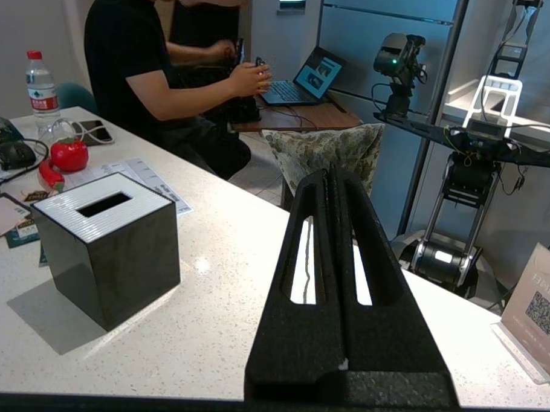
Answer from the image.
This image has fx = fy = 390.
Q: The black tissue box width? Roughly is fine.
A: 7 inches
Q: Please tell me the depth of the black tissue box as seen from the camera. Roughly is fine.
A: 19 inches
